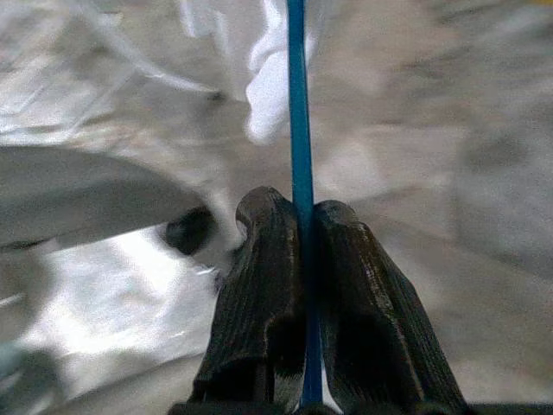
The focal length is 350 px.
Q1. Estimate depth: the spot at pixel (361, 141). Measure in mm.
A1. ~866 millimeters

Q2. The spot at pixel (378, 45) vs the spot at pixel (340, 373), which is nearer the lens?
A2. the spot at pixel (340, 373)

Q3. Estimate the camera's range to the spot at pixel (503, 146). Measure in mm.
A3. ~812 millimeters

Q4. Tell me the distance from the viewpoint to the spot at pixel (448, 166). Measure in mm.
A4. ~820 millimeters

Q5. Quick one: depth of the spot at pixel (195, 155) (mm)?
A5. ~957 millimeters

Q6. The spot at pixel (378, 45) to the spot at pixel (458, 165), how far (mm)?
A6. ~384 millimeters

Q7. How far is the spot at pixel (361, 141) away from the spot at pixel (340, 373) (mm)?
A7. ~845 millimeters

